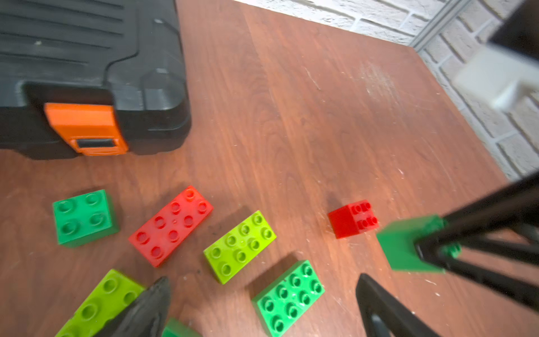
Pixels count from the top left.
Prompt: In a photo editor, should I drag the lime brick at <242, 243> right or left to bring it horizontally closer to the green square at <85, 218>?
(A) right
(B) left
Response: B

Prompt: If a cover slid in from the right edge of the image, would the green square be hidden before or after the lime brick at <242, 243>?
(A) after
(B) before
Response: A

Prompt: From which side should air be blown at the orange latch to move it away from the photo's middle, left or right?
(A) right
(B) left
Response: A

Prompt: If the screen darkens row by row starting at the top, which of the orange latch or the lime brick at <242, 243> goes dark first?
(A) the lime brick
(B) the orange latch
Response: B

